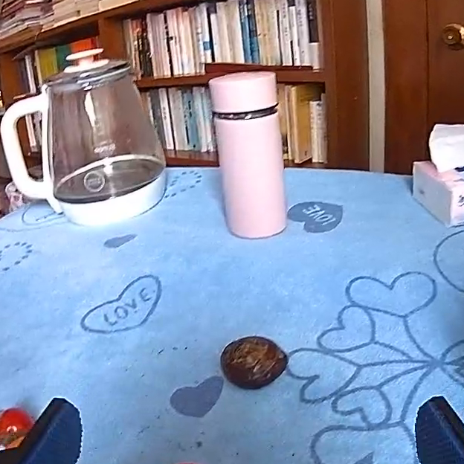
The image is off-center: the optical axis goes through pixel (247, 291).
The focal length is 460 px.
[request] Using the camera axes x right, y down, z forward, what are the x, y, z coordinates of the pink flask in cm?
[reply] (0.5, -11.5, 42.4)
